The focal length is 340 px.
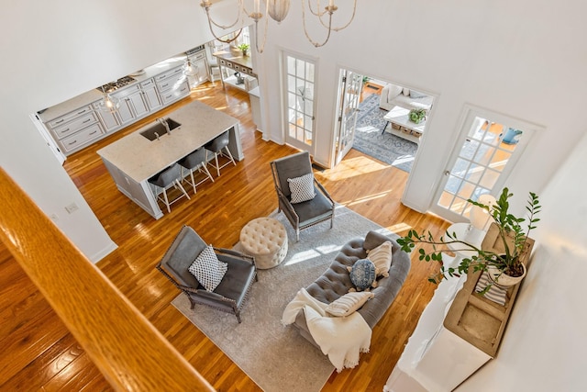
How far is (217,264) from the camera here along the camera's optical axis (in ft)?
13.2

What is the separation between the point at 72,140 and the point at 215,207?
3512 millimetres

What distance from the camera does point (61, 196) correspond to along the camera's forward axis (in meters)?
4.00

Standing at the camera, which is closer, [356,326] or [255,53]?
[356,326]

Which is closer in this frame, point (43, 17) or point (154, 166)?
point (43, 17)

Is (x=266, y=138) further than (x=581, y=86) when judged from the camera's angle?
Yes

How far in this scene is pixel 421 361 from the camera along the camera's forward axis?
2648mm

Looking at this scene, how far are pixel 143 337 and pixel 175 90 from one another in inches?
321

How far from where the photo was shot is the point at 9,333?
132 centimetres

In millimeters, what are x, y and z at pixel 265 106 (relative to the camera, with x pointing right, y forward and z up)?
(-539, 6461, 1716)

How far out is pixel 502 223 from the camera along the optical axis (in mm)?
2176

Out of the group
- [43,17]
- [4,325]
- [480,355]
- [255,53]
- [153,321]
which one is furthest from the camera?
[255,53]

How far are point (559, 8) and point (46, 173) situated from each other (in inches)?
214

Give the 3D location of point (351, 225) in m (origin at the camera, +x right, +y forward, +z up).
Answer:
(0.90, 5.16, -0.45)

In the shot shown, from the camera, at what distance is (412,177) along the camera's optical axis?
511 centimetres

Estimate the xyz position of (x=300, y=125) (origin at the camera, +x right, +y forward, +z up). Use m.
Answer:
(0.13, 6.27, 1.32)

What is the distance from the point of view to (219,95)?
27.5 feet

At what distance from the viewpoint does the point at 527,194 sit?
13.3 ft

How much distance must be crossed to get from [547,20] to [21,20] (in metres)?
4.87

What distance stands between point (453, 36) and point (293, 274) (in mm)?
3450

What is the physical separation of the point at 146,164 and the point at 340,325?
3683mm

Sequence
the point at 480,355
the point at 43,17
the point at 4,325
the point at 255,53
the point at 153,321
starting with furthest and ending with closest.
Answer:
the point at 255,53 → the point at 153,321 → the point at 43,17 → the point at 480,355 → the point at 4,325

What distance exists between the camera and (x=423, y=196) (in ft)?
16.9
